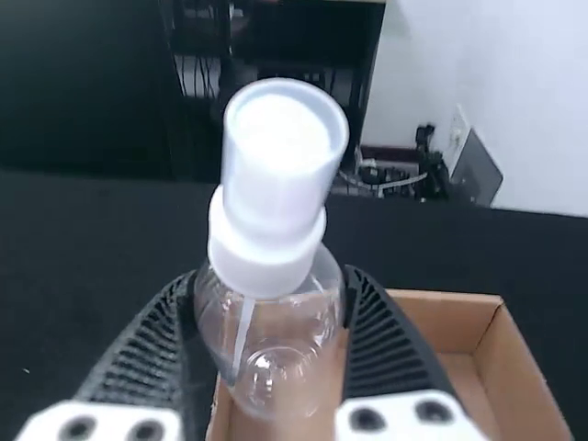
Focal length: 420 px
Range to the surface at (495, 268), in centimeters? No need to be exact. 31 cm
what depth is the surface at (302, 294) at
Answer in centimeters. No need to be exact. 11 cm
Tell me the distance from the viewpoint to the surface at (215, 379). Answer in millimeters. 242 mm
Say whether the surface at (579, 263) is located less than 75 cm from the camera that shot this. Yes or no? Yes
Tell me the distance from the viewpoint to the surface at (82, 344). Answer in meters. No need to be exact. 0.25 m
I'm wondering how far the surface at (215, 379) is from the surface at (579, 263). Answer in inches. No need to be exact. 11 in
